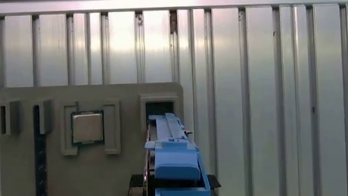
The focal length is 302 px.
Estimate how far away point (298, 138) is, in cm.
34.8
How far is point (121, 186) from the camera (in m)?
0.33
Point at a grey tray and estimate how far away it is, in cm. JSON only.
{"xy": [26, 184], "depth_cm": 33.4}
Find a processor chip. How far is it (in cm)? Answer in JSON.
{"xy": [89, 128], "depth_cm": 32.8}
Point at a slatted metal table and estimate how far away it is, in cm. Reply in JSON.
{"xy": [290, 116], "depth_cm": 34.8}
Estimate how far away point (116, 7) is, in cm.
34.8
